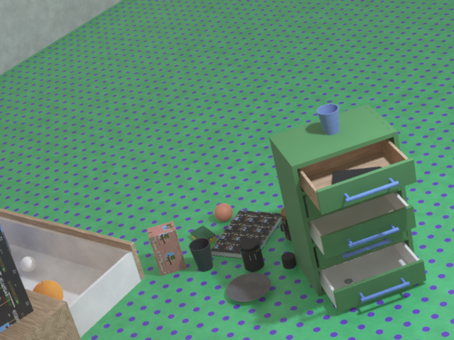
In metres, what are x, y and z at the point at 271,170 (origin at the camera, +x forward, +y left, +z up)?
(3.593, -0.172, -0.001)

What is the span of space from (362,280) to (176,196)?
3.448 ft

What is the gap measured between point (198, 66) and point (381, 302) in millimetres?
2145

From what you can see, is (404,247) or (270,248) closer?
(404,247)

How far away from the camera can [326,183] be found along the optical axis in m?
2.690

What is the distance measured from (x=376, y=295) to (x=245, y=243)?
1.643ft

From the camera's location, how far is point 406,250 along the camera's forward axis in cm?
285.8

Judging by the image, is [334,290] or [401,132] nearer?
[334,290]

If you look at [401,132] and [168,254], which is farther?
[401,132]

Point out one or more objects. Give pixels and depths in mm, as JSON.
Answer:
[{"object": "cylinder", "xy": [289, 260], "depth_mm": 3001}, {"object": "sponge", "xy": [203, 234], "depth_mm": 3261}]

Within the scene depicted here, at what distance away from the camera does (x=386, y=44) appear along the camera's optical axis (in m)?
4.367

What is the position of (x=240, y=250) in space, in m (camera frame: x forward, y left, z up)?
(3.032, -0.045, -0.264)

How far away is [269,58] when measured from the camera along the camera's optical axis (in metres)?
4.525

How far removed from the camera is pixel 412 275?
9.105 feet

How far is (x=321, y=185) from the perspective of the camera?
268.2cm

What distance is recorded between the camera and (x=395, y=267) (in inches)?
113.53

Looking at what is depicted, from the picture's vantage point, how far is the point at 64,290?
228.5 centimetres

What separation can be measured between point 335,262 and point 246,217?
56.8 centimetres
